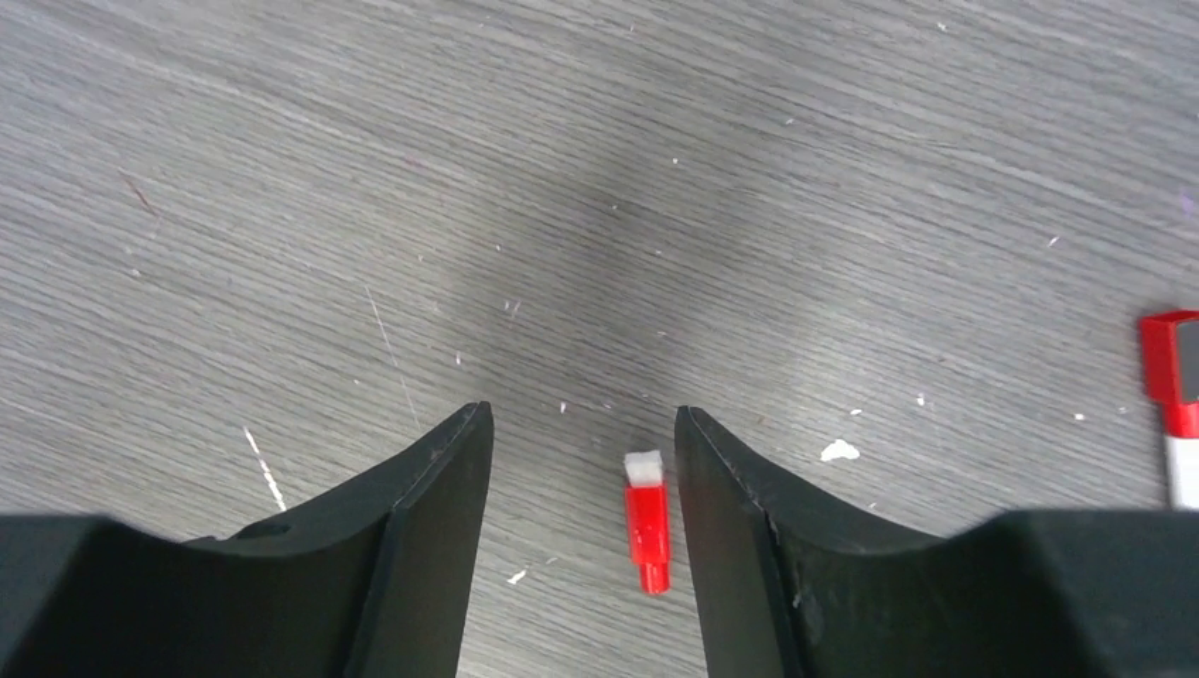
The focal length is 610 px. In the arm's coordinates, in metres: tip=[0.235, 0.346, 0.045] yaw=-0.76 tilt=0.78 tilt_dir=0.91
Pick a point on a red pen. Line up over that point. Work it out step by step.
Red pen: at (642, 462)
Going straight down, the gripper lands at: (592, 396)
Offset right in the image ≈ 0.014 m
Offset up in the image ≈ -0.018 m
Image right, in the arm's axes = (cos(yaw), sin(yaw)) = (cos(-0.76), sin(-0.76)) = (0.725, -0.689)
Image up, in the arm's axes = (-sin(yaw), cos(yaw)) = (0.689, 0.725)
Move = offset right × image right + offset up × image up = 0.014 × (0.725, -0.689) + (-0.018) × (0.689, 0.725) = (-0.002, -0.023) m
Target = tip + move = (0.235, 0.346) + (-0.002, -0.023) = (0.233, 0.323) m
Length of the move = √((-0.002)² + (-0.023)²) = 0.023 m
Lined up to begin with (within 0.02 m)? 0.023 ≥ 0.02, so no
